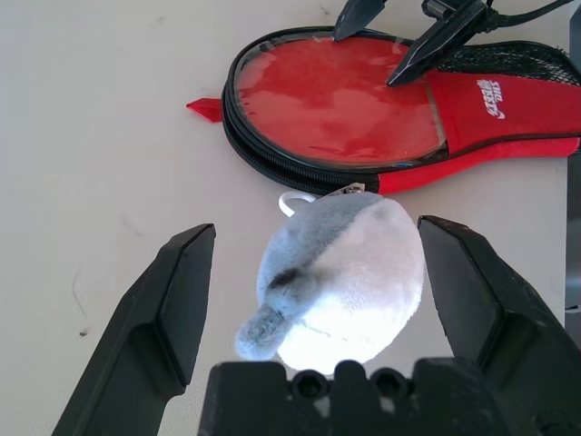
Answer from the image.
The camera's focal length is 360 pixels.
> Looking at this photo, what's the depth of the surface at x=556, y=211?
254 mm
> Say the depth of the surface at x=26, y=220.
234 mm
> Calculate the distance from the surface at x=162, y=355 to the surface at x=26, y=220.
212 mm
> depth of the surface at x=162, y=355
81 mm
> please estimate depth for the surface at x=426, y=65
289 mm
> From where the camera sits, does the surface at x=231, y=326 lie nearer than the surface at x=51, y=117? Write 1 for yes and 0 for no.
1
> Looking at this photo, what's the depth of the surface at x=177, y=143?
279 mm
